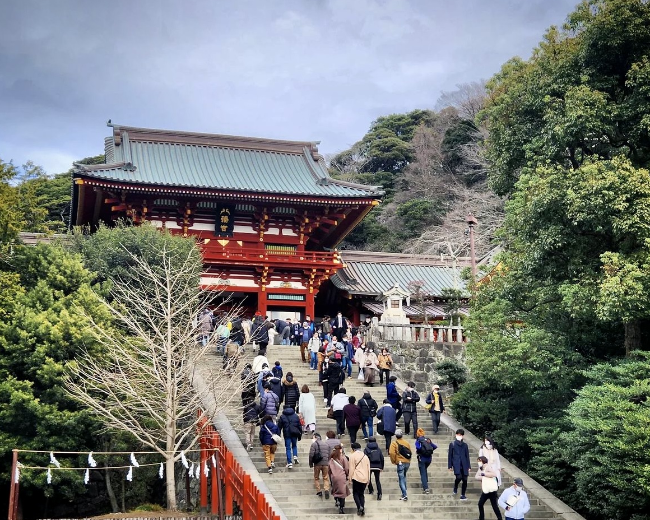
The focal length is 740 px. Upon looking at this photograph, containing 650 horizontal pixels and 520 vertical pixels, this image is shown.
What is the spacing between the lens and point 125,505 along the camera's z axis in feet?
58.9

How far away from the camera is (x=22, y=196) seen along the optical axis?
20.9m

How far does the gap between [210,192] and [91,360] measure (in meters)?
12.3

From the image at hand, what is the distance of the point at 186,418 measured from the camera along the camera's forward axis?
18172 millimetres

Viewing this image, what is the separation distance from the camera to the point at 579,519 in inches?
563

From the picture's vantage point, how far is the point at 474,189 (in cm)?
4700

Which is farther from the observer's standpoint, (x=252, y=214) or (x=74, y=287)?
(x=252, y=214)

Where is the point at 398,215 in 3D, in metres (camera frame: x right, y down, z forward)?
(4.83, -2.94, 48.63)

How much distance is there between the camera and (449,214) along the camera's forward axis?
143ft

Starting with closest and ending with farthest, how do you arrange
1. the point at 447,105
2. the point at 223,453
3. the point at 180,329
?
the point at 223,453
the point at 180,329
the point at 447,105

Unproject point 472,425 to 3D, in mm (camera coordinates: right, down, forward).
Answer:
(3737, 4190, 18628)

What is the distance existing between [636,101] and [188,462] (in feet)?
41.4

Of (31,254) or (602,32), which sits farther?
(31,254)

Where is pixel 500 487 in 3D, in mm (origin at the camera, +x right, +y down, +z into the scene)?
(3720, 4839, 15636)

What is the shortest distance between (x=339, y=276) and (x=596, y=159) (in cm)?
1732

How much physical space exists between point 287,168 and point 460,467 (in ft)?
67.4

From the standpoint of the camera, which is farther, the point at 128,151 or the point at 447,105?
the point at 447,105

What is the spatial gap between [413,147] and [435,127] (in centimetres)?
282

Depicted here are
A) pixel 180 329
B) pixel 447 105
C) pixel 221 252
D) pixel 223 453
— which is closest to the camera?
pixel 223 453

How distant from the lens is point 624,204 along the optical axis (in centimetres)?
1465

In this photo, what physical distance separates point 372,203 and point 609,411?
55.3ft

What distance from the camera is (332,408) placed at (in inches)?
642

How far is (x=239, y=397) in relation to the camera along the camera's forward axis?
714 inches
